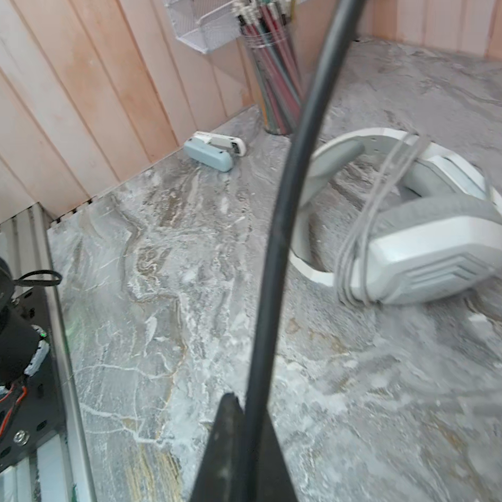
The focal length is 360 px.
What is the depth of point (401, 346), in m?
0.298
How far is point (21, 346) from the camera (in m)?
0.367
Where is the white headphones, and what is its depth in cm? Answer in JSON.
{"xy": [442, 241], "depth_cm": 24.3}
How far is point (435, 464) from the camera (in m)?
0.241
